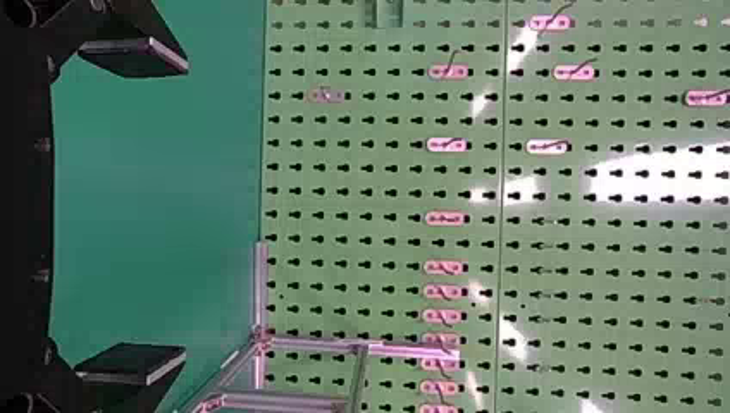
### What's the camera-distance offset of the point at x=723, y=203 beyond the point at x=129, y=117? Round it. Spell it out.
Thirty-two centimetres.

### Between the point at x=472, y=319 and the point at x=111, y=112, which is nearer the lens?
The point at x=111, y=112.

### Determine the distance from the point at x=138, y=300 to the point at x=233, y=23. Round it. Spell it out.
Forty-eight centimetres.

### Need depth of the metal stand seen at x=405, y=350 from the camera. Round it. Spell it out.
Seventy-five centimetres.

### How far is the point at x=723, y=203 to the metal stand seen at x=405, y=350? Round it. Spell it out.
Seventy centimetres.

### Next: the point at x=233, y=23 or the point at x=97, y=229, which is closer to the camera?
The point at x=97, y=229.

